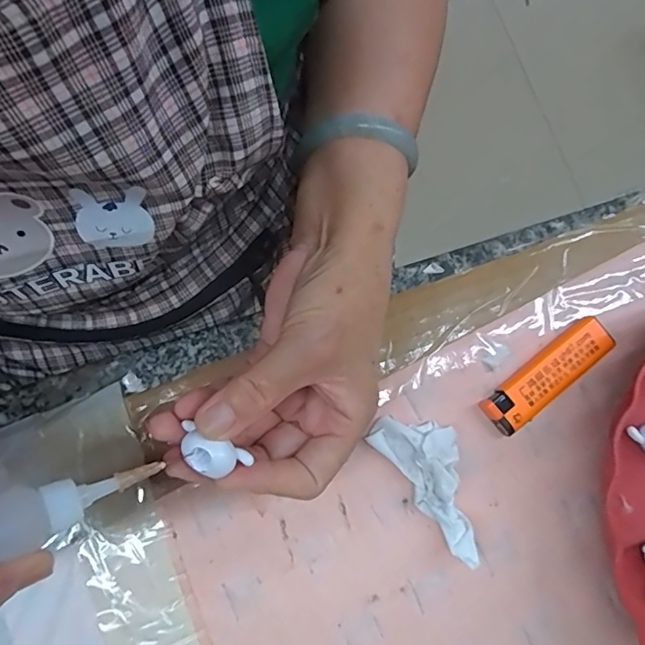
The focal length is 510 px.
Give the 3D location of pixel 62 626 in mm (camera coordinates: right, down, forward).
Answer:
(-131, 153, 259)

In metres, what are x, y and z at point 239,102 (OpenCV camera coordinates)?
(-0.034, -0.090, 0.211)

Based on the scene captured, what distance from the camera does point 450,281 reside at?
0.303m

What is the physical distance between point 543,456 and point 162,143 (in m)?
0.250

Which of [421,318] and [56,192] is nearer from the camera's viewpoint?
[56,192]

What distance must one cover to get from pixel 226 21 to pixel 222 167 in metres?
0.058

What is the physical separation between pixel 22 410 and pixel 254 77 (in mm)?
218

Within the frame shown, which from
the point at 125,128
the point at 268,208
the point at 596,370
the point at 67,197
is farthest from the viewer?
the point at 268,208

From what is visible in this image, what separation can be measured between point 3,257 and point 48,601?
17.5cm

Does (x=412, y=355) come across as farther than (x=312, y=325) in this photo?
Yes

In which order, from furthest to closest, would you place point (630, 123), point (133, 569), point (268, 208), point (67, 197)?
point (630, 123)
point (268, 208)
point (133, 569)
point (67, 197)

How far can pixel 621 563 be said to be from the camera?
0.273 metres

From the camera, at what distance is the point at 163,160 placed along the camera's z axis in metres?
0.207

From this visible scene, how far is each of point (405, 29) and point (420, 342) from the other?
17.4 centimetres

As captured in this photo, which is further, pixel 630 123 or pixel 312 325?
pixel 630 123

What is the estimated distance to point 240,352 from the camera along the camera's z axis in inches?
11.61

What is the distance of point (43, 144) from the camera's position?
0.574 ft

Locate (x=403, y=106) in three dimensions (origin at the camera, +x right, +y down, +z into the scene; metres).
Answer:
(0.043, -0.116, 0.275)

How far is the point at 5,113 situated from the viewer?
0.162 m

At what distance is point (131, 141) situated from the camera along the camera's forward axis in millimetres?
192

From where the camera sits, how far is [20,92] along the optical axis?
0.160 m

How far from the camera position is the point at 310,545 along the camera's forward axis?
269mm

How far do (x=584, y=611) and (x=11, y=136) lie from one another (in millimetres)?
335
